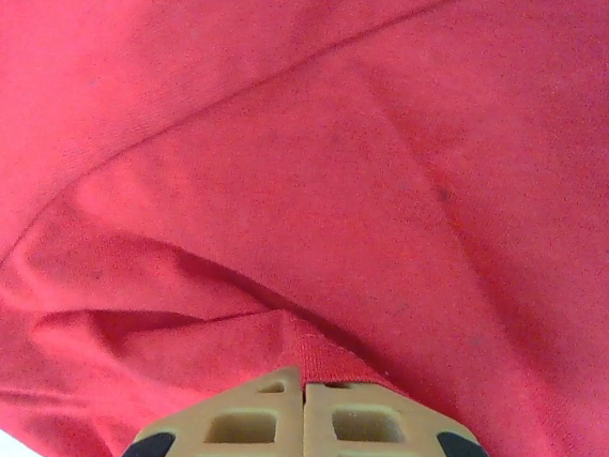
**Question:** How far does the camera sit from pixel (486, 20)? I need it in mm. A rough figure will do.
**Answer:** About 79 mm

**Question:** What's the depth of pixel (347, 299) in this frame? I need it in mm. A rough figure will do.
**Answer:** About 96 mm

**Question:** Give the depth of pixel (184, 137) relative to the camera. I need it in mm. A rough figure will do.
**Answer:** About 92 mm

**Question:** How far off is pixel (355, 202) from whoever took this picture? I need it in mm. A rough figure will do.
**Answer:** About 92 mm

**Question:** In three-dimensional space, how far apart are pixel (355, 202) and pixel (452, 241)? I need it in mm. A rough figure will do.
**Answer:** About 23 mm

